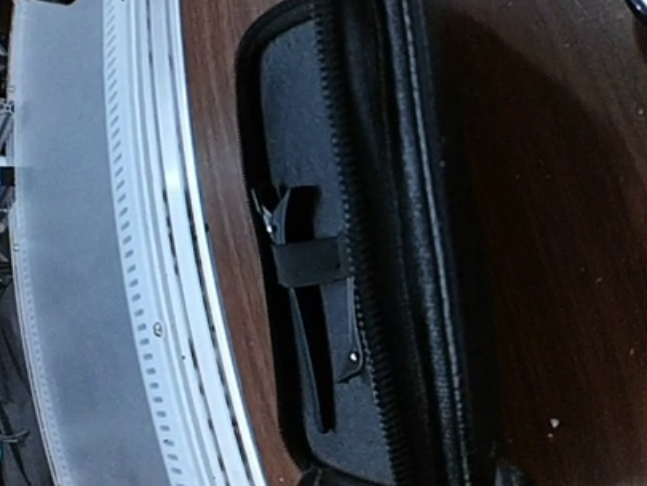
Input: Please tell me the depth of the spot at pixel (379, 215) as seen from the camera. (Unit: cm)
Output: 8.9
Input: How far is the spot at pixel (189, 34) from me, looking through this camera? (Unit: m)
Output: 0.340
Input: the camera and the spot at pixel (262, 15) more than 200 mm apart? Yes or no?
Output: Yes.
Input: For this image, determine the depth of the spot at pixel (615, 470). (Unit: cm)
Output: 15.8
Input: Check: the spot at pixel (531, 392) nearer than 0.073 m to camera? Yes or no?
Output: No.
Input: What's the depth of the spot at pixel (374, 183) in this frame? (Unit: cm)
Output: 8.8
